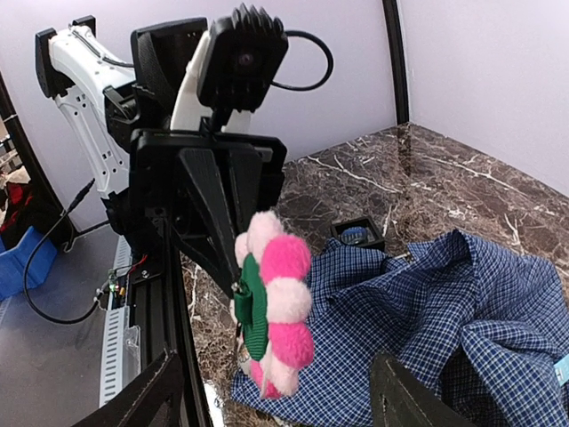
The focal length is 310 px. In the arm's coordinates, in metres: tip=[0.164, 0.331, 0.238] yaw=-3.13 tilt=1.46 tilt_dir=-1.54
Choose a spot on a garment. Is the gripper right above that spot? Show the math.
Garment: at (473, 315)
Going straight down, the gripper lands at: (277, 368)
Error right in the image ≈ 0.152 m
Error up in the image ≈ 0.089 m
Image right, in the arm's axes = (cos(yaw), sin(yaw)) = (cos(-3.13), sin(-3.13)) = (-1.000, -0.012)
Image up, in the arm's axes = (-sin(yaw), cos(yaw)) = (0.012, -1.000)
Move = error right · image right + error up · image up = 0.152 · (-1.000, -0.012) + 0.089 · (0.012, -1.000) = (-0.151, -0.091) m
Target = tip + move = (0.164, 0.331) + (-0.151, -0.091) = (0.013, 0.240) m
Length of the move = √((-0.151)² + (-0.091)²) = 0.176 m
Lined up (within 0.02 m)? 0.176 ≥ 0.02, so no
